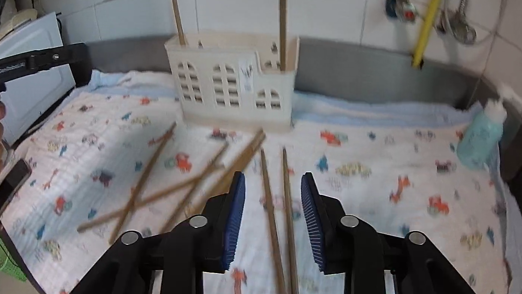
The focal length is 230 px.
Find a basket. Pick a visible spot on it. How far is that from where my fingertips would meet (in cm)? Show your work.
Where the fingertips would meet: at (272, 184), depth ≈ 12.9 cm
Basket: at (231, 81), depth ≈ 31.8 cm
Forward = object depth - fingertip depth = 31.8 - 12.9 = 18.9 cm
Right of the fingertips ≈ -5.7 cm
Down from the fingertips ≈ -9.2 cm
Total distance = sqrt(forward^2 + right^2 + down^2) = sqrt(18.9^2 + (-5.7)^2 + (-9.2)^2) = 21.8 cm
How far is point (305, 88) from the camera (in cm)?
45.6
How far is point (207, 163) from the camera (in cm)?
31.4
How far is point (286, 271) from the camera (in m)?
0.198
